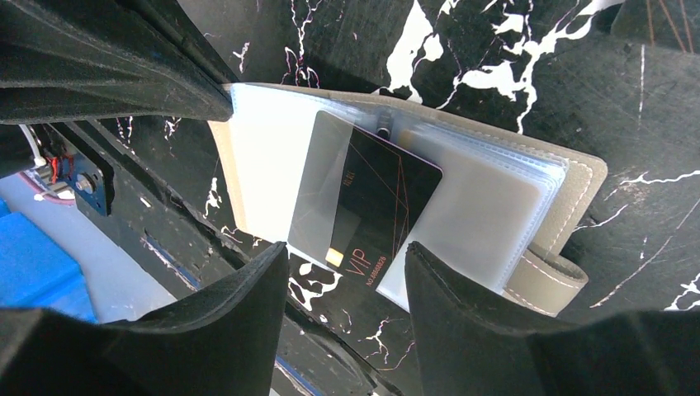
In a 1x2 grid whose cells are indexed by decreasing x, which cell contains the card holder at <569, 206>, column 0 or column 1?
column 0
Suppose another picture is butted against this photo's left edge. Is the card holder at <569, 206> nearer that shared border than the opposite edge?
no
